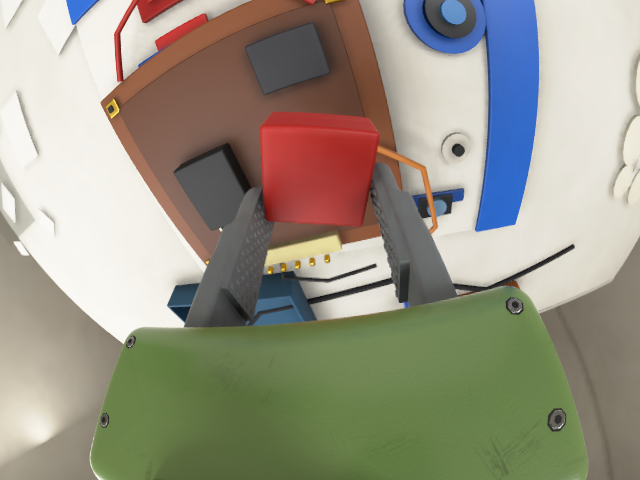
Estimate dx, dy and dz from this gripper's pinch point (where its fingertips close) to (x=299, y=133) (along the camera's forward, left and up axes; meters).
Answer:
(-0.046, 0.007, 0.011)

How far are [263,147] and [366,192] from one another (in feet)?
0.165

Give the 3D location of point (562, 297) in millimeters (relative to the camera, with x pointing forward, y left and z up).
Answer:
(431, -625, -148)

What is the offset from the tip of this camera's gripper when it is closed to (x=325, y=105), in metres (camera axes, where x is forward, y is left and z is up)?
(0.028, -0.005, 0.068)

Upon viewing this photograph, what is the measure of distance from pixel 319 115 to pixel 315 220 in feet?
0.169

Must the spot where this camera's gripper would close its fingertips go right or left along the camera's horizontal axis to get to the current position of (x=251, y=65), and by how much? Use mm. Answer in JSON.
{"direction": "left", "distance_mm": 46}

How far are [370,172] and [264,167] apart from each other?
0.153ft

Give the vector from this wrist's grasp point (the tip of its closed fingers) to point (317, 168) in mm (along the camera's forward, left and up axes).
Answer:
(-36, 0, -1)

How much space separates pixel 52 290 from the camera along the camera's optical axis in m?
0.858

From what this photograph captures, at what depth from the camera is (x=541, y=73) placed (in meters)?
0.152

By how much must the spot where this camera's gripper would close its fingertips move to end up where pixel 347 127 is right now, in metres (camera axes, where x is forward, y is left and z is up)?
(-0.046, -0.012, 0.014)

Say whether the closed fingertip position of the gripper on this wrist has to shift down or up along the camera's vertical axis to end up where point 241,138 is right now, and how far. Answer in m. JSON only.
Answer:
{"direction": "up", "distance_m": 0.050}

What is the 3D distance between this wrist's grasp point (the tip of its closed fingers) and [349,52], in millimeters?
102

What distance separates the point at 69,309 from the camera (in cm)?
95.5

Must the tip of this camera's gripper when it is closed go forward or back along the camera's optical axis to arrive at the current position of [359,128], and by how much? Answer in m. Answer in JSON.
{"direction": "back", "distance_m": 0.045}

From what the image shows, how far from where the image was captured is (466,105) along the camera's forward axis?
0.184m

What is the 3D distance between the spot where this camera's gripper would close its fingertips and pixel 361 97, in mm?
84

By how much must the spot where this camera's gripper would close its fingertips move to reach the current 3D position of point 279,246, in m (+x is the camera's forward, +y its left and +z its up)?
(0.115, 0.041, -0.039)

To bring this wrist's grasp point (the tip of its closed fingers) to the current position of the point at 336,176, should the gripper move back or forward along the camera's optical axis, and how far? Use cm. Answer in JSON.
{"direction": "back", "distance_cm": 3.3}

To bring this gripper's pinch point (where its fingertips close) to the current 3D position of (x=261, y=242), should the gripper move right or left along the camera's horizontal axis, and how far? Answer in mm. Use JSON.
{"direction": "left", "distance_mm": 27}
